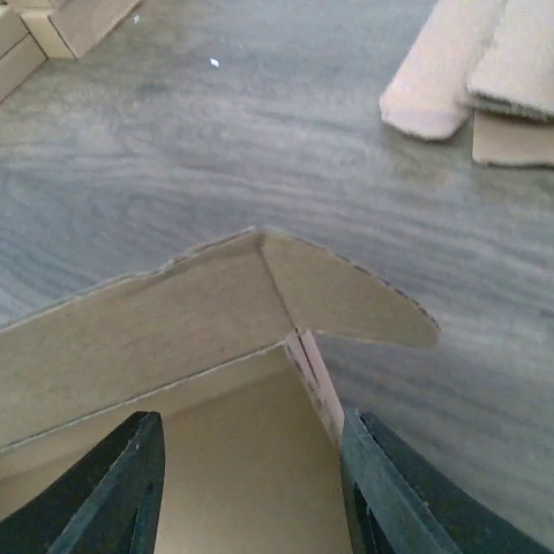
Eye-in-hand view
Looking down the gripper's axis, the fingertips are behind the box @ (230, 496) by 0.064 metres.
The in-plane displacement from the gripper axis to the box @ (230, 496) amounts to 0.009 metres to the left and 0.097 metres down.
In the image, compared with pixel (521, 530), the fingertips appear higher.
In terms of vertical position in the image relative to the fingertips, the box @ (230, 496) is further down.
